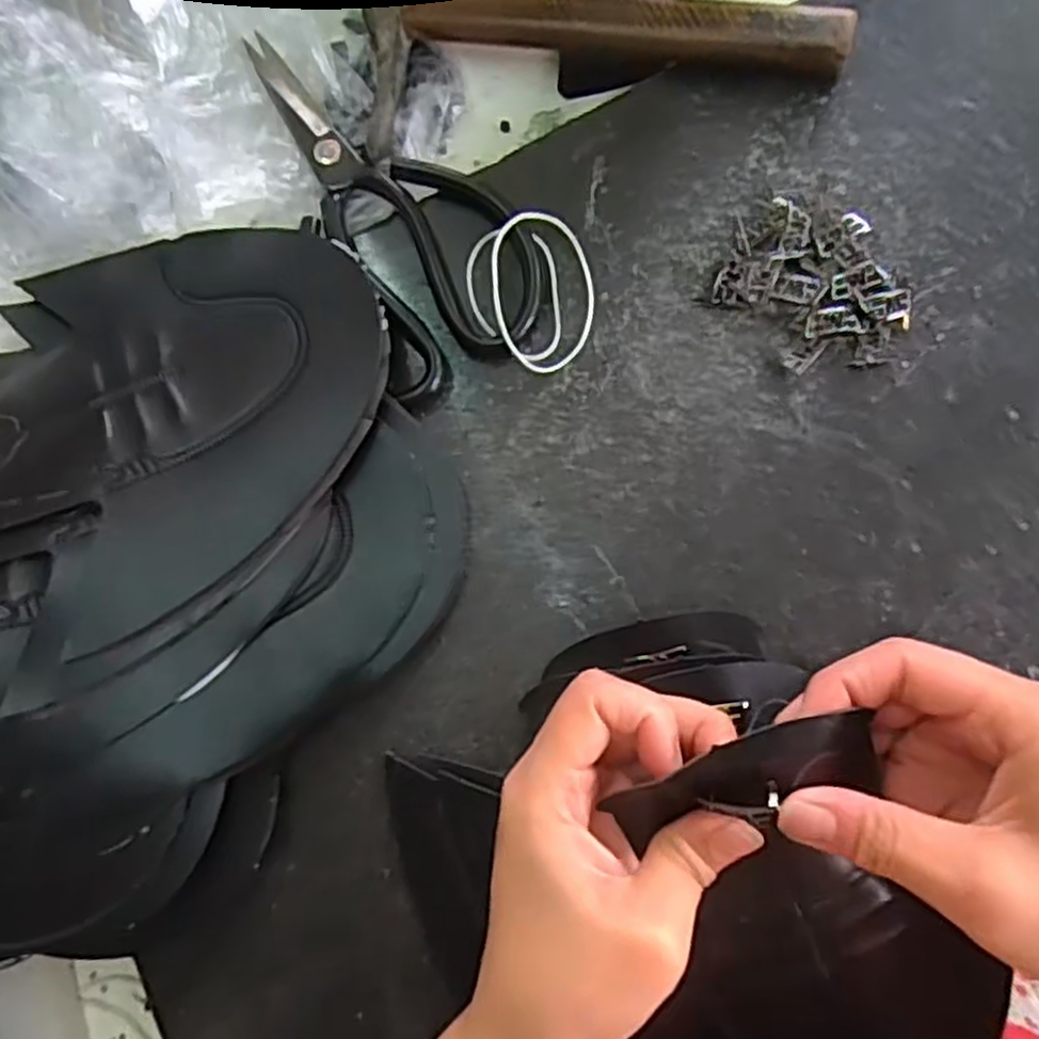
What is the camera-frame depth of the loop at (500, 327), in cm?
33.8
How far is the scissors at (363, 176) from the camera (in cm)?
34.7
